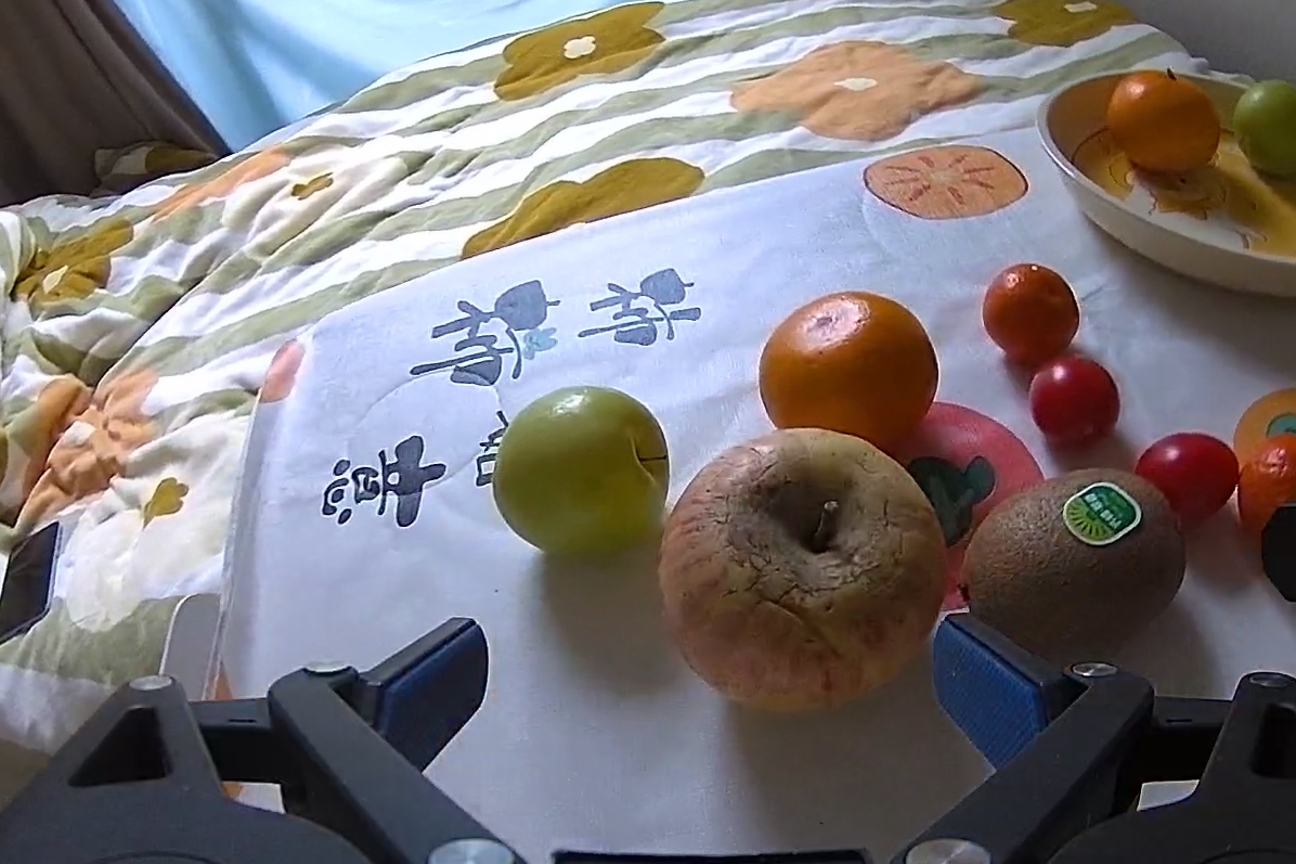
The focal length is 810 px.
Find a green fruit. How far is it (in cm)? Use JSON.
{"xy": [1280, 126], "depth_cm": 31.3}
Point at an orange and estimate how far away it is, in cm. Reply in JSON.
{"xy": [853, 365], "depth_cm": 24.6}
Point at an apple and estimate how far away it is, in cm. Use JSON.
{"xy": [805, 552], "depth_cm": 18.4}
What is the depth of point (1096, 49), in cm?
85.1
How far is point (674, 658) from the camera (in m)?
0.23
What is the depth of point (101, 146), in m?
1.26
